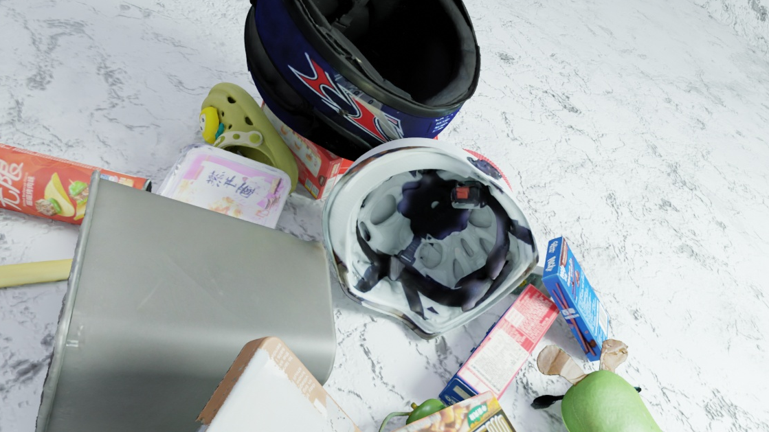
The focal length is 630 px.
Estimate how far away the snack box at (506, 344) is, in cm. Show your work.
Edge pixels: (539, 290), (449, 405)
True size across the line of sight ≈ 18.0 cm
Apparent size = √((539 - 449)² + (405 - 290)²) = 146 px
Distance = focal length × true size / apparent size = 630 × 18.0 / 146 = 77.7 cm
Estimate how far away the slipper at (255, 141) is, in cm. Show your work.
Edge pixels: (199, 113), (298, 170)
True size across the line of sight ≈ 15.1 cm
Apparent size = √((298 - 199)² + (170 - 113)²) = 114 px
Distance = focal length × true size / apparent size = 630 × 15.1 / 114 = 83.4 cm
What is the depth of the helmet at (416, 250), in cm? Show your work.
Edge pixels: (371, 149), (470, 322)
True size across the line of sight ≈ 24.2 cm
Apparent size = √((470 - 371)² + (322 - 149)²) = 199 px
Distance = focal length × true size / apparent size = 630 × 24.2 / 199 = 76.6 cm
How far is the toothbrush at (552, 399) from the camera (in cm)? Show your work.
Edge pixels: (531, 406), (640, 387)
True size across the line of sight ≈ 14.3 cm
Apparent size = √((640 - 531)² + (406 - 387)²) = 111 px
Distance = focal length × true size / apparent size = 630 × 14.3 / 111 = 81.2 cm
